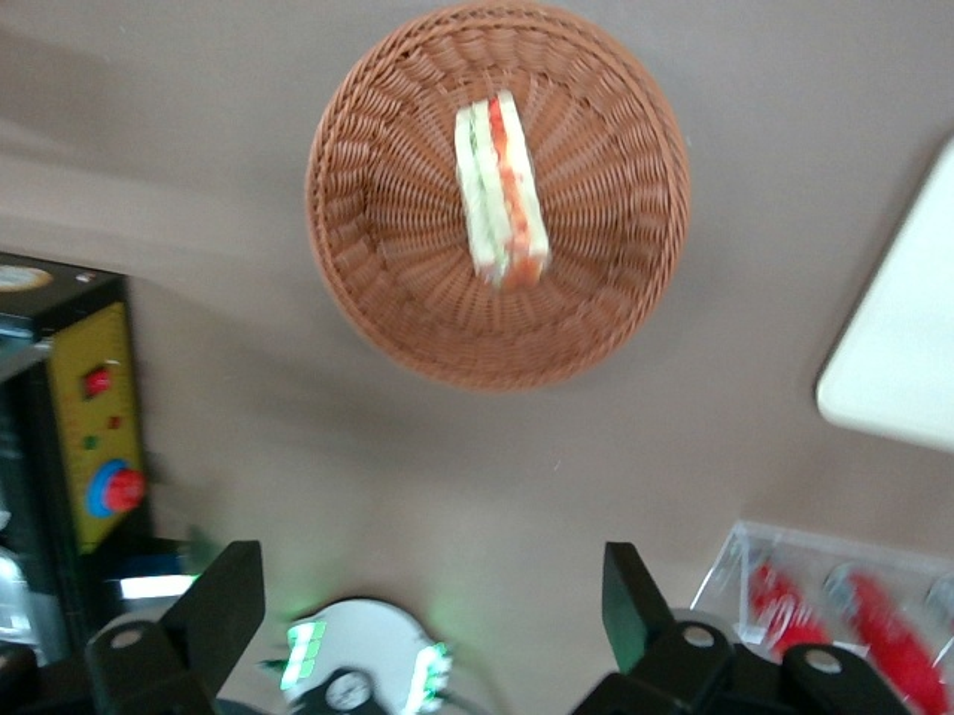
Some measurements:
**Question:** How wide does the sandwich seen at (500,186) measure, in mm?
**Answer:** About 50 millimeters

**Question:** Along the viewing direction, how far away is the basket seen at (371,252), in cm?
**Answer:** About 50.0 centimeters

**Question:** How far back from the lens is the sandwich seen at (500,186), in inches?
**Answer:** About 15.7 inches

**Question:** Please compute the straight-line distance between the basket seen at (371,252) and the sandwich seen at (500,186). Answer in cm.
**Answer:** About 15.1 centimeters

